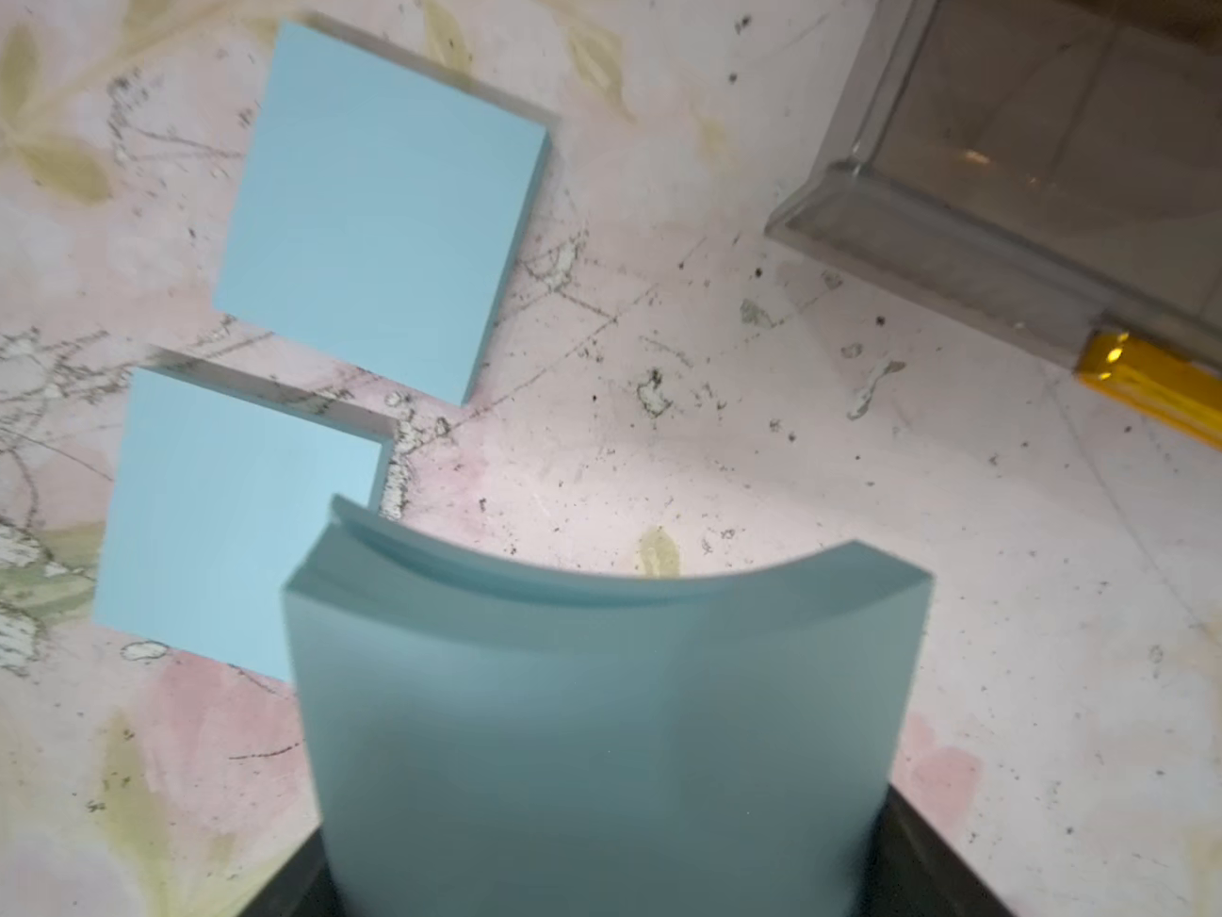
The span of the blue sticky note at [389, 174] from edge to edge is seventy-nine millimetres.
